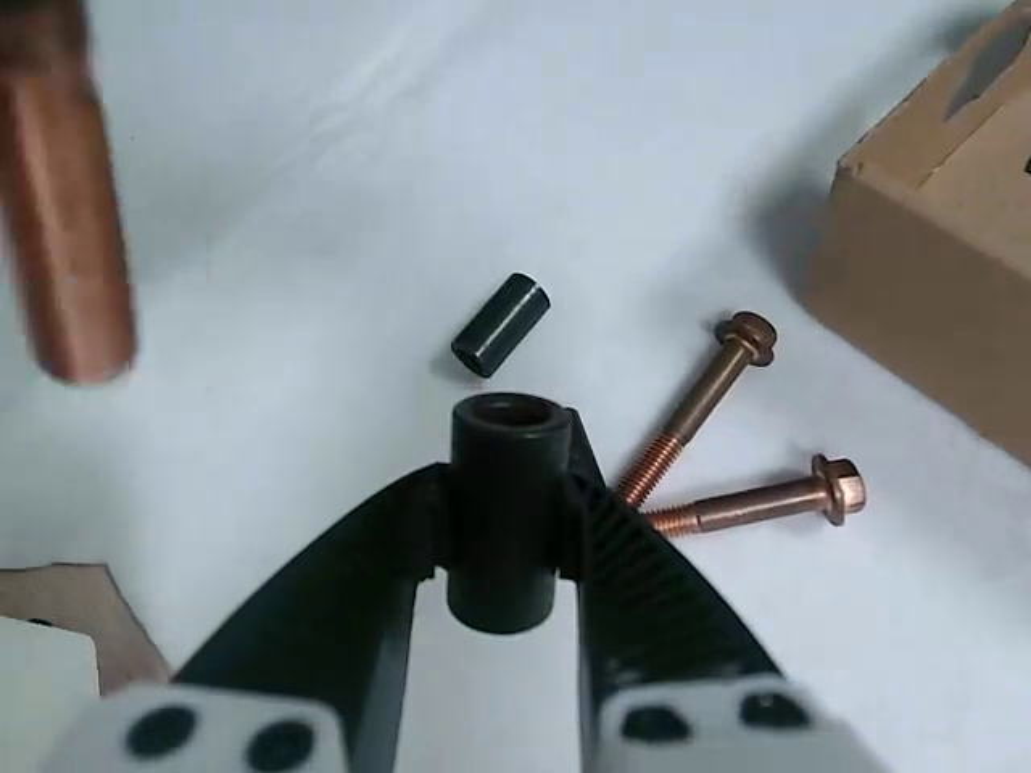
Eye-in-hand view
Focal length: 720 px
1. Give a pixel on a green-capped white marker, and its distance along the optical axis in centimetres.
can't see any green-capped white marker
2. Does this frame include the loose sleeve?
yes
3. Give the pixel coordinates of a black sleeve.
511,440
